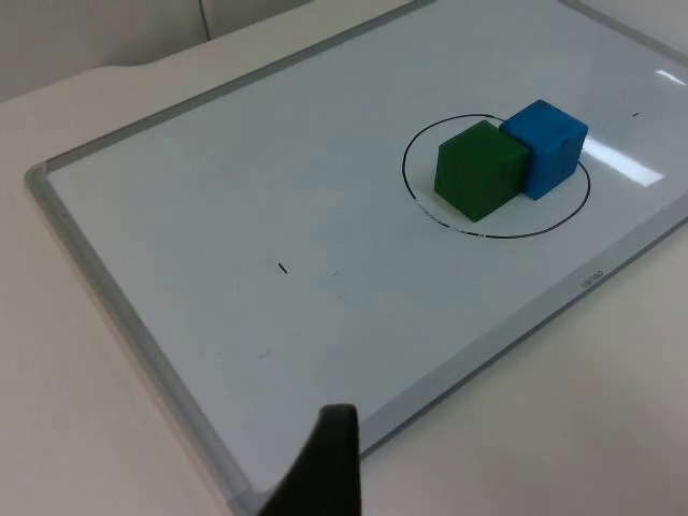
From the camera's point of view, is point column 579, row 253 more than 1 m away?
No
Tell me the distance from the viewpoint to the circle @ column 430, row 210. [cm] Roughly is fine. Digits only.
54
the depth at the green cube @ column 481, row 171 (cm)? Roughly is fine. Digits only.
50
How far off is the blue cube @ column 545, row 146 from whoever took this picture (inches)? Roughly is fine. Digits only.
20
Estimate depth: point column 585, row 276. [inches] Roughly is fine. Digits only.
19
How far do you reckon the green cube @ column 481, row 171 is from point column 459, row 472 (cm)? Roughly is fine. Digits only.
22
